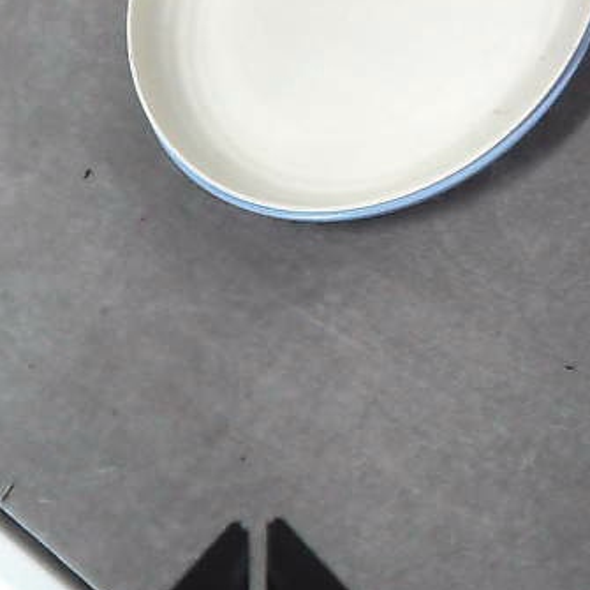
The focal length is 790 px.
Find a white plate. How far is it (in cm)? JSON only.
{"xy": [328, 78], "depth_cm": 35.4}
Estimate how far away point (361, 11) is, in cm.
35.6
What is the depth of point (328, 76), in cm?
35.4
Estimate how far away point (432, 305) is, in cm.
31.6
